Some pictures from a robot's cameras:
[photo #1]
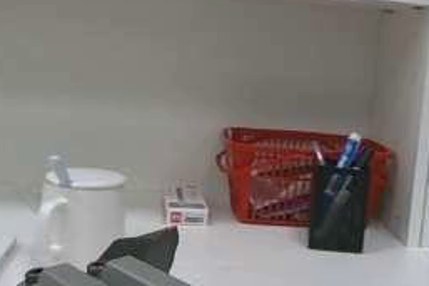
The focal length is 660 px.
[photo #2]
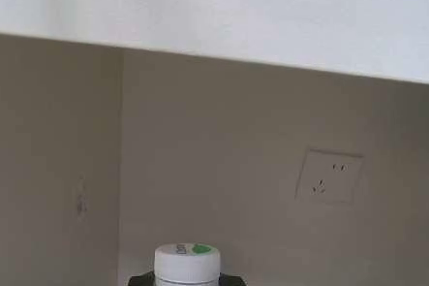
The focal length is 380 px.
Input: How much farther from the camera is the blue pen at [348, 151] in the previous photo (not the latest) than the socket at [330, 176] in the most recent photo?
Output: 33.6 centimeters
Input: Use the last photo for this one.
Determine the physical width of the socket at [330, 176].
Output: About 8.6 centimeters
